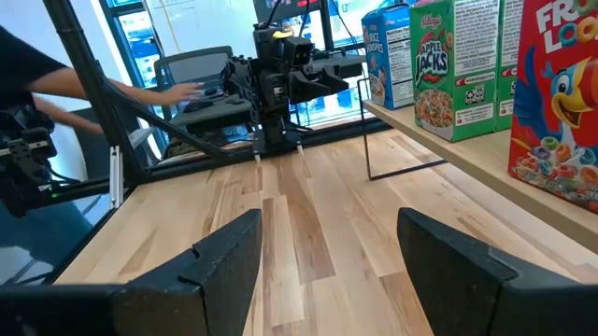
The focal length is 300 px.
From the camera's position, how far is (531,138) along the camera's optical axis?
0.185m

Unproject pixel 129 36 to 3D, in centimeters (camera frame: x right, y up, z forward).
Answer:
(-189.8, 142.8, 324.1)

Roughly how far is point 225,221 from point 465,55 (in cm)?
42.2

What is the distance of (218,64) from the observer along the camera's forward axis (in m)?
1.698

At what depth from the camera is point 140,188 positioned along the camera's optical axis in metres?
0.736

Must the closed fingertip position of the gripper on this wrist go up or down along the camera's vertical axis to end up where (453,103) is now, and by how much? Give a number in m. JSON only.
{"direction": "up", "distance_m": 0.076}

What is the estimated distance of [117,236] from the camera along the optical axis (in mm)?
536

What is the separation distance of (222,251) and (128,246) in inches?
20.46

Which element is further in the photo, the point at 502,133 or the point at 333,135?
the point at 333,135

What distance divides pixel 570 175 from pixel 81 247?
26.14 inches

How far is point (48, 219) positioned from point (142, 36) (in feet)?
10.490

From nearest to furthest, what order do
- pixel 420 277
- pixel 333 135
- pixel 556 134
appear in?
pixel 420 277 < pixel 556 134 < pixel 333 135

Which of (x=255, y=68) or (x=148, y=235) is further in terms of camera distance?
(x=255, y=68)

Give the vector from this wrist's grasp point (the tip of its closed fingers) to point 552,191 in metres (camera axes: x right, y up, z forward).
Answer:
(0.138, 0.005, 0.072)

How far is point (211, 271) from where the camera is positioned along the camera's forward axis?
0.064 metres

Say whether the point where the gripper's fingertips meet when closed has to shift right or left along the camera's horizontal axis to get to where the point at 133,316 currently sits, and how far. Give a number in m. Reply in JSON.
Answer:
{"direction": "left", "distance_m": 0.034}

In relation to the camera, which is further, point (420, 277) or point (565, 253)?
point (565, 253)

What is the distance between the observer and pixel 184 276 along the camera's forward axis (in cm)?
6.1

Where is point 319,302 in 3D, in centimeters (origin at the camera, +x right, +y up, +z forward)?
(1.5, -14.4, 32.6)

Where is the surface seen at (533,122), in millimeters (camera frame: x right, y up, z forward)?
(137, 28, 180)

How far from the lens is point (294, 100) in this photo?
1.832ft

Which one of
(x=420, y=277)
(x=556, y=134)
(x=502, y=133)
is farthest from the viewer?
(x=502, y=133)

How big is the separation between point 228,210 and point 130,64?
3.529 meters

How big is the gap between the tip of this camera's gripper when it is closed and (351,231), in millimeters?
329

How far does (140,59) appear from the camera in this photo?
10.935 ft

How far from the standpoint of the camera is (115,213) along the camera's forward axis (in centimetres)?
62.9

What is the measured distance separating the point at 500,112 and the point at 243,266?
281mm
